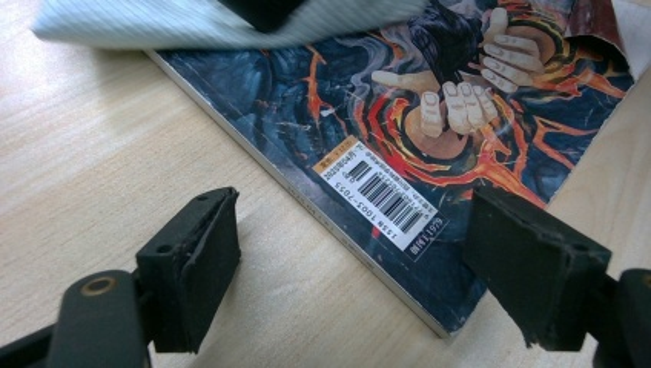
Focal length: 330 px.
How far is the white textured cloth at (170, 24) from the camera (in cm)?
12.3
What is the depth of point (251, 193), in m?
0.115
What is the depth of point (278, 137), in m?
0.116
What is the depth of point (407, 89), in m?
0.132
